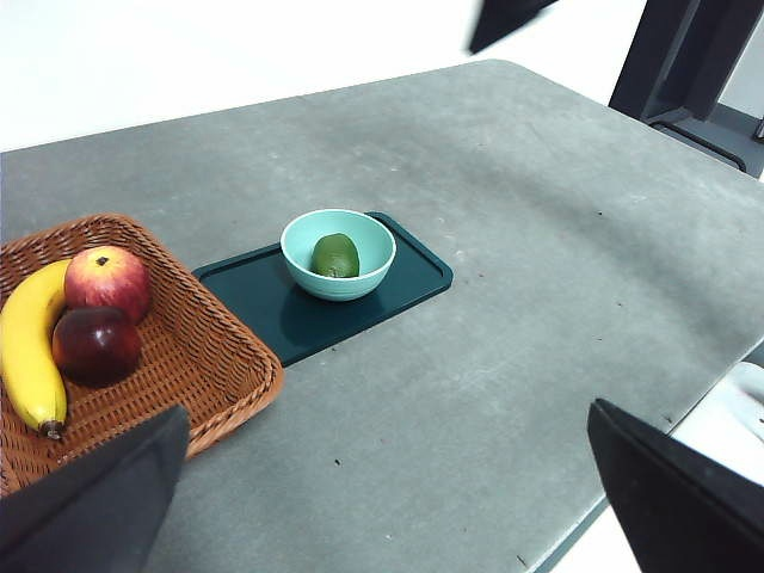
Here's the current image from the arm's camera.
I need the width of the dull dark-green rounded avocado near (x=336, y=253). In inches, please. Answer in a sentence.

The span of the dull dark-green rounded avocado near (x=336, y=253) from edge to edge is 1.9 inches.

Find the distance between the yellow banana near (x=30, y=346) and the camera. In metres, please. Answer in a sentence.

The distance between the lens and the yellow banana near (x=30, y=346) is 0.428 metres.

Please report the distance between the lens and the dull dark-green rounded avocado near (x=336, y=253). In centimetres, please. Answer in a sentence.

The dull dark-green rounded avocado near (x=336, y=253) has a depth from the camera of 57.0 centimetres.

